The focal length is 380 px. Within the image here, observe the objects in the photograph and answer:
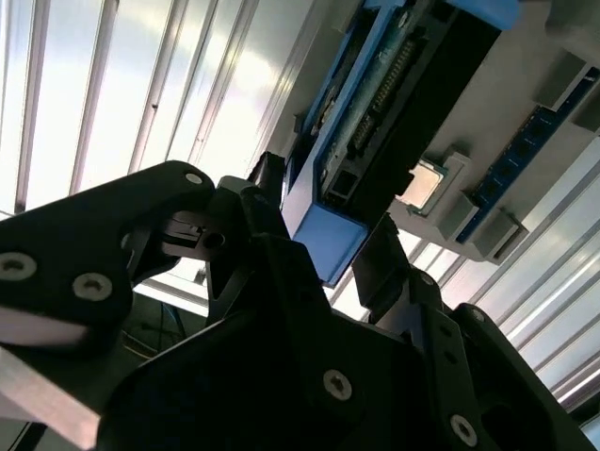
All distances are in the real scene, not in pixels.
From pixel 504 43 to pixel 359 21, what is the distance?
0.102 metres

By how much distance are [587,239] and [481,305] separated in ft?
0.338

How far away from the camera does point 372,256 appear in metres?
0.138

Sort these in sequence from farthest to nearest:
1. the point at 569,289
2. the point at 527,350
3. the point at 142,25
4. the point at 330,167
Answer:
the point at 527,350
the point at 569,289
the point at 142,25
the point at 330,167

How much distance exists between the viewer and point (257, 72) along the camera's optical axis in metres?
0.253

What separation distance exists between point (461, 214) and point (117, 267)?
26.0 centimetres

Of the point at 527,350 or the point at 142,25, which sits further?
the point at 527,350

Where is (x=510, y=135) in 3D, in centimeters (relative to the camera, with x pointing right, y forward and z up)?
(14.9, 26.2, 6.4)

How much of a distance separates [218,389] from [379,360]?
0.038m

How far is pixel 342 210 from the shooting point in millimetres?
127

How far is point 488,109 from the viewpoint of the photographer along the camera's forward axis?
0.254 metres

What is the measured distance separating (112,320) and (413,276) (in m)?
0.089

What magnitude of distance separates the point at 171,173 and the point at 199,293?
0.887ft

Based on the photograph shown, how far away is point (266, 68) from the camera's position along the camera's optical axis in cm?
25.1

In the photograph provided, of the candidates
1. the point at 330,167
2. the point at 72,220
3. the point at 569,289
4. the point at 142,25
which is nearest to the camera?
the point at 72,220

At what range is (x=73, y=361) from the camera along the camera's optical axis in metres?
0.061

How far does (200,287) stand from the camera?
0.349 meters

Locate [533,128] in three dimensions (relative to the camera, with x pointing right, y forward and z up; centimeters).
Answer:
(15.7, 24.9, 6.5)

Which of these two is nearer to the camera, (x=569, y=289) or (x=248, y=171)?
(x=248, y=171)

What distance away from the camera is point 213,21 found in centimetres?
23.8

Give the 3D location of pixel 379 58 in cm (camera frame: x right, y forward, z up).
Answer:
(2.8, 13.0, 5.8)

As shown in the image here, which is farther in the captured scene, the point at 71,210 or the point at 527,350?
the point at 527,350

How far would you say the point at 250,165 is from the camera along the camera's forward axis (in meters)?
0.287
